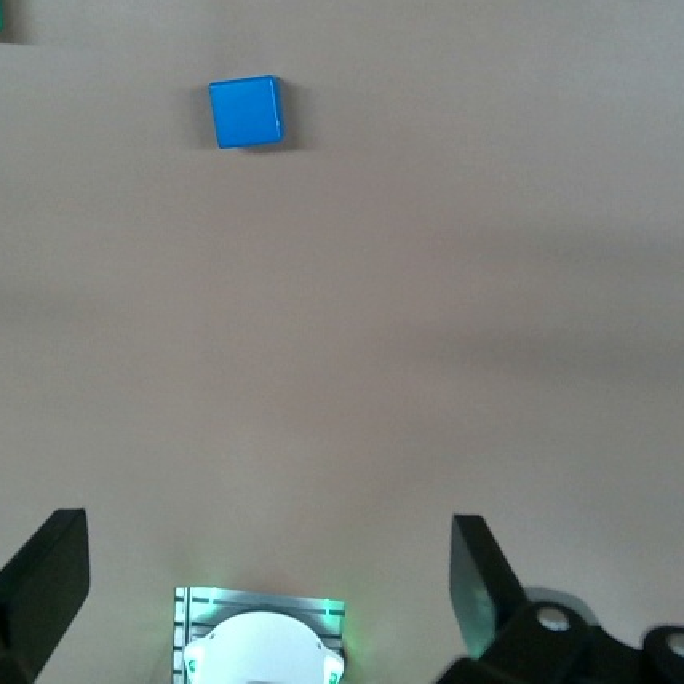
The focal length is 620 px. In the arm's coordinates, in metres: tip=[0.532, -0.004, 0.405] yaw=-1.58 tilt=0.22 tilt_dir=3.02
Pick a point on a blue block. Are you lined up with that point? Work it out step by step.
Blue block: at (246, 104)
Where the gripper would land: (311, 221)
Offset right in the image: about -0.046 m
Offset up in the image: about 0.101 m
Image right, in the arm's axes = (cos(yaw), sin(yaw)) = (cos(-1.58), sin(-1.58)) = (-0.009, -1.000)
Image up, in the arm's axes = (-sin(yaw), cos(yaw)) = (1.000, -0.009)
Move = offset right * image right + offset up * image up = -0.046 * (-0.009, -1.000) + 0.101 * (1.000, -0.009) = (0.101, 0.045) m
New position = tip + move = (0.532, -0.004) + (0.101, 0.045) = (0.633, 0.041) m
Distance to move = sqrt(0.101^2 + 0.045^2) = 0.111 m
Lined up (within 0.02 m)? 0.111 >= 0.02, so no
